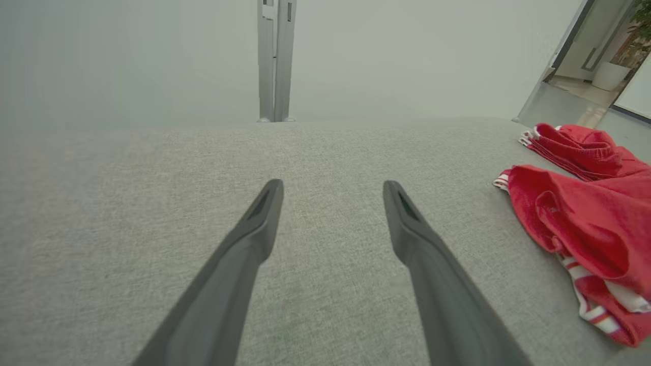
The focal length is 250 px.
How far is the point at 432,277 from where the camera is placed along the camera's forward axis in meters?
0.066

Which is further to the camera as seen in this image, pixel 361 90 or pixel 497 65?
pixel 497 65

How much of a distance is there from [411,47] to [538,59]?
57.5cm

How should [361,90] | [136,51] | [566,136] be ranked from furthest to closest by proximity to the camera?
[361,90] > [136,51] > [566,136]

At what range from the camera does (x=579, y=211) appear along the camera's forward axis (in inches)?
7.74

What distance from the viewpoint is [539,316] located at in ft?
0.526

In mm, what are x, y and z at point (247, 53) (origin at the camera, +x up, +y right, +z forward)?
(267, -170, 540)

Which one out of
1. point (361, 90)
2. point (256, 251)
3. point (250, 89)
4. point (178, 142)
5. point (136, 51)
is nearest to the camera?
point (256, 251)

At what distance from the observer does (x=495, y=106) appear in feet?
3.062

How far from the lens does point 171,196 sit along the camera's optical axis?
0.197 m

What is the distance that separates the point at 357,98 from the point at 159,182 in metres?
0.594

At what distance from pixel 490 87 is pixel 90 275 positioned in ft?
3.569

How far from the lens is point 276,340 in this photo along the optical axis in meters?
0.128

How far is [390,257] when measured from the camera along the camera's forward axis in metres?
0.178

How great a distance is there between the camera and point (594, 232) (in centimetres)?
18.0

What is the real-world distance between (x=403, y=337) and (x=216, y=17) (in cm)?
59.3

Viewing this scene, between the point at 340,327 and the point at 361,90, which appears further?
the point at 361,90

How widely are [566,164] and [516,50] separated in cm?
66.2

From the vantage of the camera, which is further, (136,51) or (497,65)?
(497,65)

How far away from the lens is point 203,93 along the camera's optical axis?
1.826ft

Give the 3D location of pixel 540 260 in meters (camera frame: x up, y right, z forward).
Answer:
(-0.072, 0.179, 0.199)

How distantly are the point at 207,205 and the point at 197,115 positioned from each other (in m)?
0.469

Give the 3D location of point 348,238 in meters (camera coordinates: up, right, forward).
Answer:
(-0.048, 0.017, 0.186)
